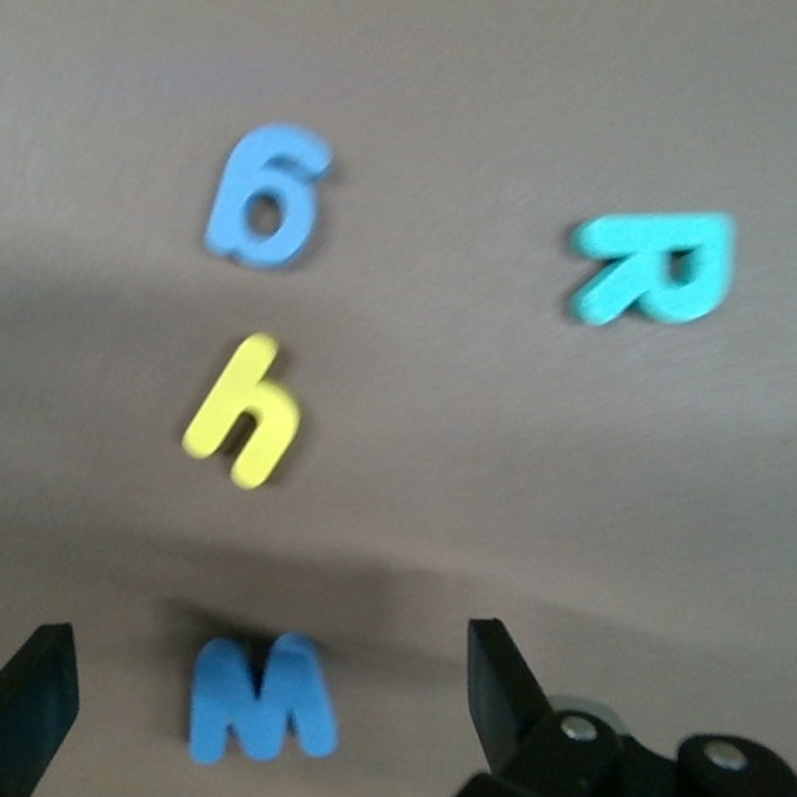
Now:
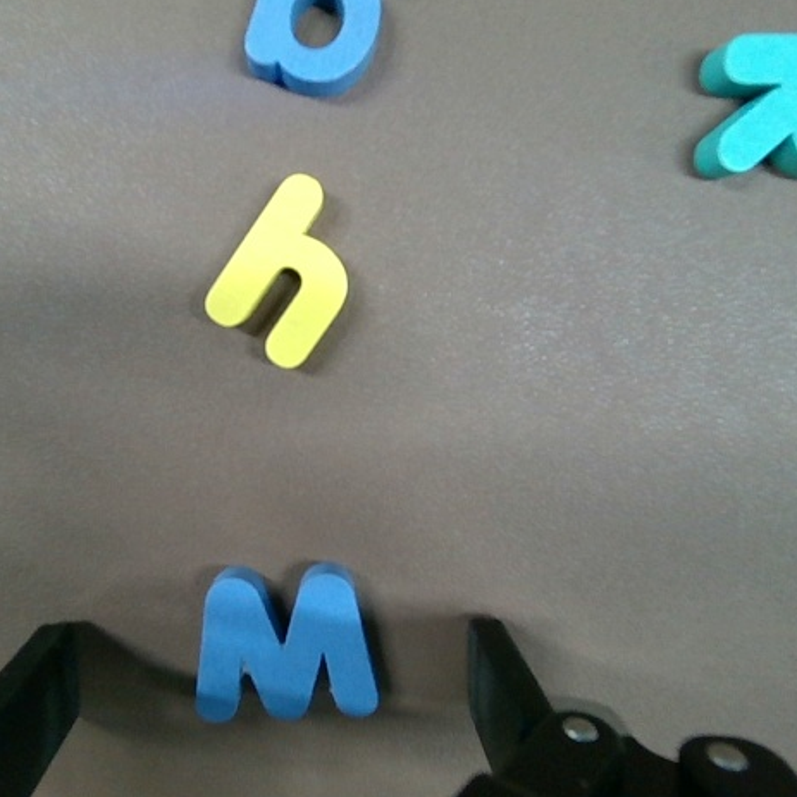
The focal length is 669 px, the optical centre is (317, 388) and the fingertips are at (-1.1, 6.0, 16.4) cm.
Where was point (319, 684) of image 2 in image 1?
[288, 731]
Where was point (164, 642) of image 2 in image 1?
[163, 701]
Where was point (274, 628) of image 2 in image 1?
[251, 682]
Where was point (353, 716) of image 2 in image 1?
[317, 757]
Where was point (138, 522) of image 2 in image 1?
[139, 606]
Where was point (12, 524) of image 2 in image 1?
[39, 610]
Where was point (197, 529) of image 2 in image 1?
[186, 610]
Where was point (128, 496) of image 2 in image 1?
[130, 586]
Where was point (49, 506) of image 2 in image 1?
[67, 595]
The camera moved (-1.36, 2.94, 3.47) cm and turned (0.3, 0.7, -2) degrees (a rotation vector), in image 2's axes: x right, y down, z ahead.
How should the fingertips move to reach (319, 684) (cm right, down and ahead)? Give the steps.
In image 1: (288, 731)
Lens distortion: small
With the camera's turn undone = (288, 731) rotated by (-0.3, -0.7, 2) degrees = (268, 734)
Parallax in x = 268 - 319 = -51 px
Pixels from centre = 268 - 317 = -49 px
Depth = (focal length × move right - pixels from centre × move ahead) / parallax = (669 × (-1.36) - (-49) × 3.47) / (-51) = (-909.84 - (-170.03)) / (-51) = -739.81 / (-51) = 14.5 cm
Right of the camera = (x - centre x) × depth / focal length = (319 - 317) × 14.5 / 669 = 0.0 cm
Down from the camera = (y - centre y) × depth / focal length = (684 - 388) × 14.5 / 669 = 6.4 cm
From the fingertips = (right, down, depth) - fingertips = (0.0, 6.4, 14.5) - (-1.1, 6.0, 16.4) = (1.1, 0.4, -1.9) cm
If I closed now, would that point be between the fingertips? yes
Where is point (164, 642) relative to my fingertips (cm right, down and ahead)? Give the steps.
In image 1: (163, 701)
Lens distortion: small
With the camera's turn undone = (163, 701) rotated by (-0.3, -0.7, 2) degrees = (143, 700)
Parallax in y = 700 - 642 = 58 px
Pixels from centre = 700 - 388 = 312 px
Depth = (focal length × move down - pixels from centre × move ahead) / parallax = (669 × 2.94 - 312 × 3.47) / 58 = (1966.86 - 1082.64) / 58 = 884.22 / 58 = 15.2 cm
Right of the camera = (x - centre x) × depth / focal length = (164 - 317) × 15.2 / 669 = -3.5 cm
Down from the camera = (y - centre y) × depth / focal length = (642 - 388) × 15.2 / 669 = 5.8 cm
From the fingertips = (right, down, depth) - fingertips = (-3.5, 5.8, 15.2) - (-1.1, 6.0, 16.4) = (-2.4, -0.2, -1.2) cm
If I closed now, would that point be between the fingertips? maybe
